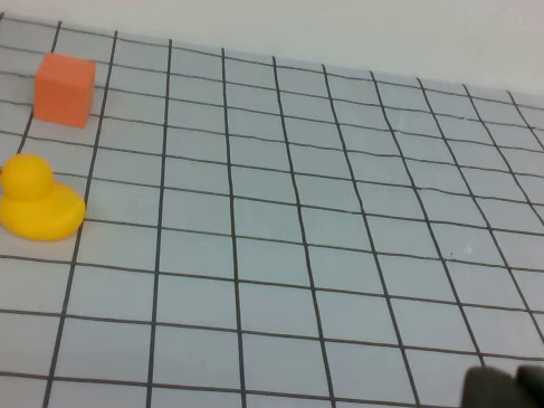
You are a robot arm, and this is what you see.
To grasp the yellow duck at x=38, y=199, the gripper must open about 4.9 cm.
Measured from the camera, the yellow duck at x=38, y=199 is 35.9 cm away.
